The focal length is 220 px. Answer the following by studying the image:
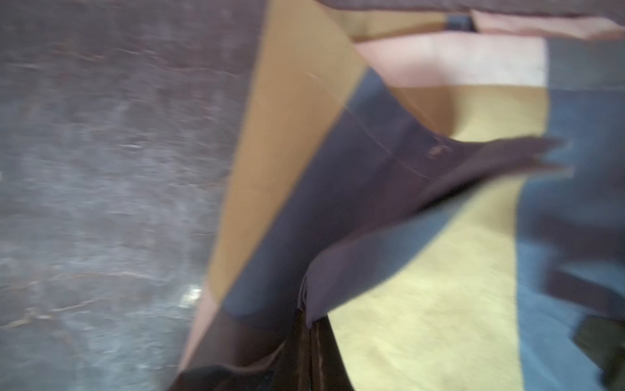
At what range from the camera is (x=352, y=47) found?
11.4 centimetres

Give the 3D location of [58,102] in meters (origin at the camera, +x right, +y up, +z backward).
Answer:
(-0.132, 0.045, -0.114)

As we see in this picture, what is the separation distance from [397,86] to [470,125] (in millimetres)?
41

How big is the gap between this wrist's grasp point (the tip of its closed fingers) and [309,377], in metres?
0.032

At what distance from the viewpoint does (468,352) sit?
11.8 cm

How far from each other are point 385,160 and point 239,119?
0.081 m

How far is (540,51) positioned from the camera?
110 millimetres

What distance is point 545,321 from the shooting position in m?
0.117

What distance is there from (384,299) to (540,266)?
3.23 inches

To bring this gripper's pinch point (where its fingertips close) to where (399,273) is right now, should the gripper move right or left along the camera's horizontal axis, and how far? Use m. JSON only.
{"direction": "right", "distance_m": 0.047}

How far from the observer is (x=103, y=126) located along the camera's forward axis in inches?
4.58

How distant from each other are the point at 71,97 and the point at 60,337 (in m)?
0.127

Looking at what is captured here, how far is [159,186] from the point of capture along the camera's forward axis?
4.74 inches

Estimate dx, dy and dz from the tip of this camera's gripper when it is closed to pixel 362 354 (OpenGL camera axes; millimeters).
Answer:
(29, -34, -27)

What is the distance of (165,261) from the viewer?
12.4 cm

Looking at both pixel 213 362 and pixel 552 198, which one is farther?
pixel 213 362

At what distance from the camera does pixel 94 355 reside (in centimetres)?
12.7

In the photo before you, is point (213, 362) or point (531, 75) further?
point (213, 362)

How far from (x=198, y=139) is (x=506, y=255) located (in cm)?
17.3

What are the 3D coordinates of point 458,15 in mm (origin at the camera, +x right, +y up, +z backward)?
(76, 86, -113)

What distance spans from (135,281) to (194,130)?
0.087 meters

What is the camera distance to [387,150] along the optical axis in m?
0.115

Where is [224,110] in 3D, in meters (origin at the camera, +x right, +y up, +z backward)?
(-0.047, 0.042, -0.118)

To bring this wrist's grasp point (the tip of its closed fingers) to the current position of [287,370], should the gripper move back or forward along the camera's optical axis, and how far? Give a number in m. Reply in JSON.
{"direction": "back", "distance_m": 0.033}
